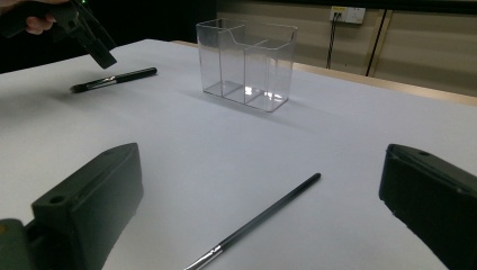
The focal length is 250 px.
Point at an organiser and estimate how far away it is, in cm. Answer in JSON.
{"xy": [245, 64], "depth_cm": 31.1}
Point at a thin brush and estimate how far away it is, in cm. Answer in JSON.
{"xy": [264, 216], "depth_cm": 19.1}
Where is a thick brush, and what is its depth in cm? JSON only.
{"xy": [115, 80], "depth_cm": 41.5}
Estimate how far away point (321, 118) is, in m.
0.316
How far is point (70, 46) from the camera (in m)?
0.819
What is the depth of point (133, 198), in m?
0.080
